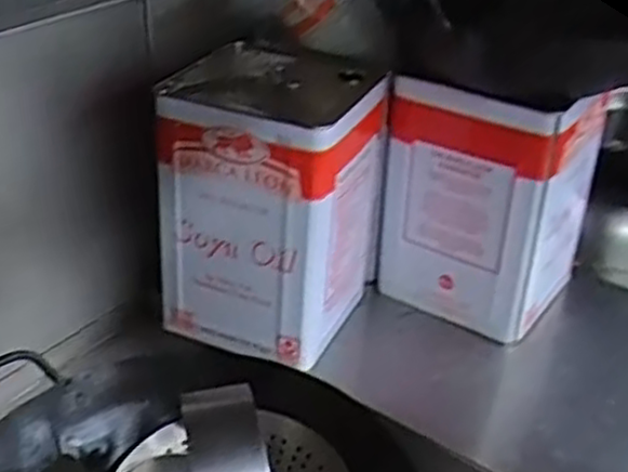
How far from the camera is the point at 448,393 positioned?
1.281 meters

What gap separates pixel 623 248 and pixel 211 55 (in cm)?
95.7

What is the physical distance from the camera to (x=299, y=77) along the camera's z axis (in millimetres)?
1060

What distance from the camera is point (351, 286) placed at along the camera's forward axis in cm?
121.9

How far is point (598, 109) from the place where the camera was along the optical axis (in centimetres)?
118.4

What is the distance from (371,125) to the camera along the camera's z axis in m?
1.074

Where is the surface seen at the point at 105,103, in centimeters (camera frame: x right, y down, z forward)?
(-28.9, -18.4, 112.1)

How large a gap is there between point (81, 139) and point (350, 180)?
1.254 feet

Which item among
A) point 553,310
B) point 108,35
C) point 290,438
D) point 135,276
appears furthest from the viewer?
point 553,310

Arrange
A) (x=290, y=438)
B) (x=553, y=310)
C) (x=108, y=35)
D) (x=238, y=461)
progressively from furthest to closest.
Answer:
(x=553, y=310) > (x=108, y=35) > (x=290, y=438) > (x=238, y=461)

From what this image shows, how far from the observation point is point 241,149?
98.2cm

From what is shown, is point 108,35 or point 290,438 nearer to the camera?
point 290,438

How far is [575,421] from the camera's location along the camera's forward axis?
3.770 feet

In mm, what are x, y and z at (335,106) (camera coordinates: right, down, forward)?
(26, -158, 998)

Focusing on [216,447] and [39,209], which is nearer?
[216,447]

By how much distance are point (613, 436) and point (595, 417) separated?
39 millimetres

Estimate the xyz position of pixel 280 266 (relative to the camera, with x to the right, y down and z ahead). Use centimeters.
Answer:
(-4.3, 3.9, 104.3)

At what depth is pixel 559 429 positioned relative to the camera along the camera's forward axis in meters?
1.149

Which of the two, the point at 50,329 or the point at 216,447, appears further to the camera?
the point at 50,329

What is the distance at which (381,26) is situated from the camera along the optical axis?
1132mm

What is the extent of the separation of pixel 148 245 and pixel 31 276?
0.171 meters

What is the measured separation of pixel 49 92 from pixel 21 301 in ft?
0.987

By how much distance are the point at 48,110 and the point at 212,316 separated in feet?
1.182
